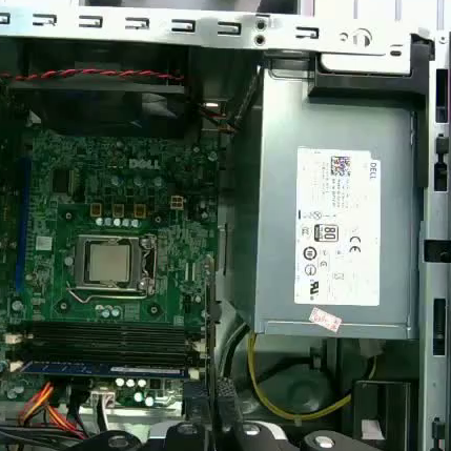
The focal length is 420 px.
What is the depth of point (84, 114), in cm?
25.1
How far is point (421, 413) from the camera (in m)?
0.20
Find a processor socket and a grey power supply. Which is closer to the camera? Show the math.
Processor socket: pixel (107, 262), depth: about 34.1 cm
Grey power supply: pixel (336, 222), depth: about 20.8 cm
Comparison: 20.8 < 34.1
Closer: grey power supply
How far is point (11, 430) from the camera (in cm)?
27.6
